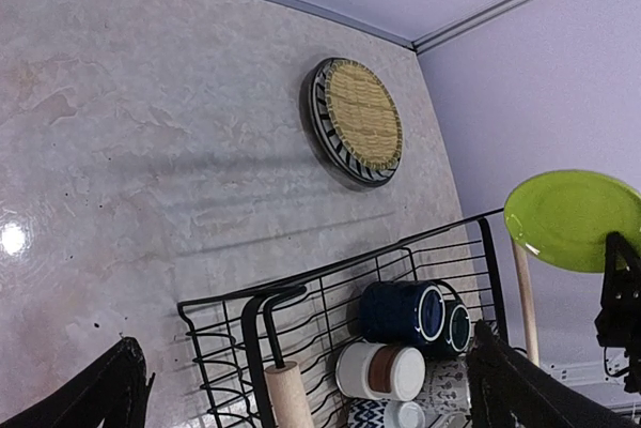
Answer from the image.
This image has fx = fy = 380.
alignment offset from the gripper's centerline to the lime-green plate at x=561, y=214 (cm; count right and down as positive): 24.5, 7.8
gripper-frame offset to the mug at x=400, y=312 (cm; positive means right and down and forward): 11.9, 24.7, 24.0
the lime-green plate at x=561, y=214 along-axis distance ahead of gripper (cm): 18.3
